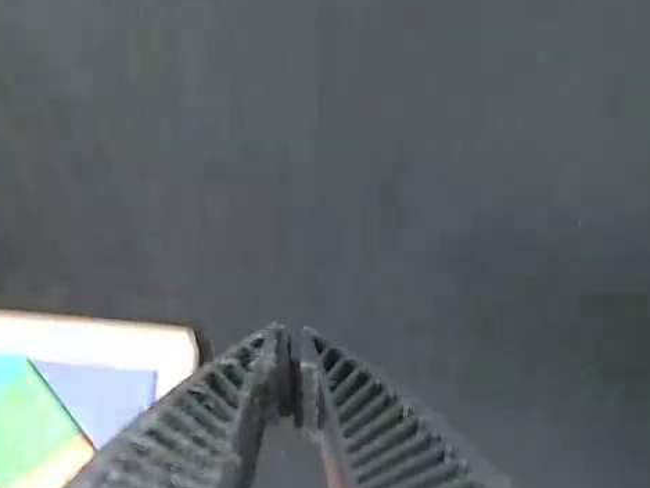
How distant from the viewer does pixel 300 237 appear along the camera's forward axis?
228mm

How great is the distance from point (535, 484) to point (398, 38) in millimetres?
167

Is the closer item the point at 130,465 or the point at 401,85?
the point at 130,465

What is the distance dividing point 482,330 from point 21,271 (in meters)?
0.17

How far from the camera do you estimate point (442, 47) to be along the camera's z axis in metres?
0.24

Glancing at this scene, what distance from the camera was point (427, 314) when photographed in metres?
0.22

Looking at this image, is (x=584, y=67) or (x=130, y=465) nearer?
(x=130, y=465)

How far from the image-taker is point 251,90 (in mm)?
235

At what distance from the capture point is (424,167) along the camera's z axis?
0.757 ft

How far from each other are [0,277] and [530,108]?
0.20m

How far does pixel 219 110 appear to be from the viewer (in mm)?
234

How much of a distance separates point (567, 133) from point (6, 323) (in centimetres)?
21.3

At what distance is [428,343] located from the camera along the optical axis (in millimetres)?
222

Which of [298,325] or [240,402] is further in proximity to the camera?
[298,325]

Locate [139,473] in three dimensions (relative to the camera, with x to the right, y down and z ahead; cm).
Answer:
(-2.6, 3.2, 8.8)

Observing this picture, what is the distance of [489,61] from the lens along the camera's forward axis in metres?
0.24

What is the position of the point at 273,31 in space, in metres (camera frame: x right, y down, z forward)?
(-0.019, -0.079, 0.237)

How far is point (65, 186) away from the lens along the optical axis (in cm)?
23.1

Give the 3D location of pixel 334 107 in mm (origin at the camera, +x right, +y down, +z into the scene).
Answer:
(4, -50, 234)

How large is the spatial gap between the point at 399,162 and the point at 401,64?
3.7cm

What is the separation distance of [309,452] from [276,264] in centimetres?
6.7
